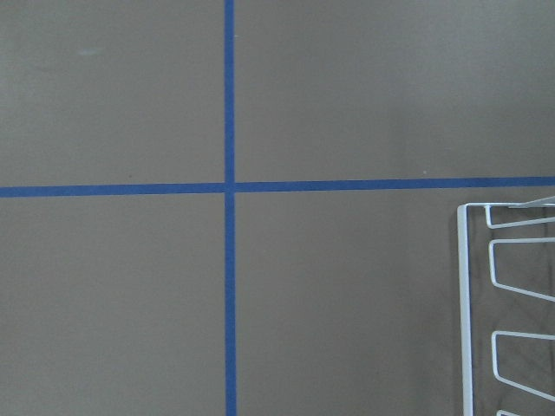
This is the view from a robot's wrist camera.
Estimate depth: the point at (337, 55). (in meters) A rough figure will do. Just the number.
0.45
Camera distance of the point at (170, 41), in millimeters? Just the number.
451
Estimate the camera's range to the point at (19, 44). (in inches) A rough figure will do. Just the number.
17
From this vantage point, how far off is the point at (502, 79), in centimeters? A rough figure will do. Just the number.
45
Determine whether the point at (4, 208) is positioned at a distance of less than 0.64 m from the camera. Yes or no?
yes
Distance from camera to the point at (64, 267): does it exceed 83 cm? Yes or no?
no
